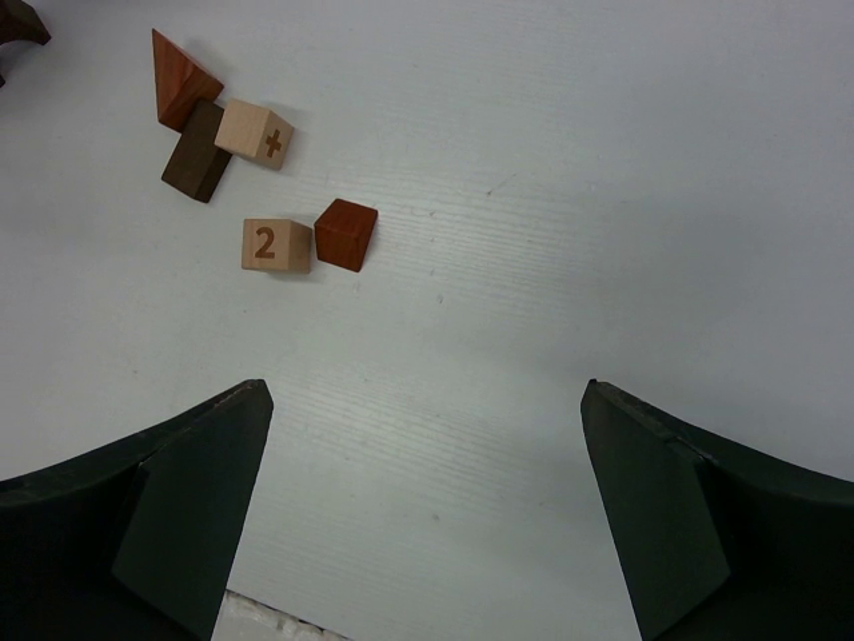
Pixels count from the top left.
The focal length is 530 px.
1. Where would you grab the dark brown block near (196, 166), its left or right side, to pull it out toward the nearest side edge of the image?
left
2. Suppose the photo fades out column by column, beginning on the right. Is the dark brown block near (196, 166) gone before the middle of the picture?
no
